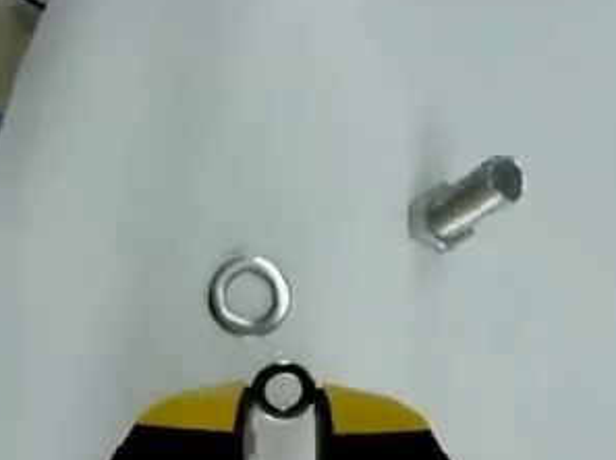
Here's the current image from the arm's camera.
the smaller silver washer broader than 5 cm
no

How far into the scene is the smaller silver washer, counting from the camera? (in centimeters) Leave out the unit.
19.3

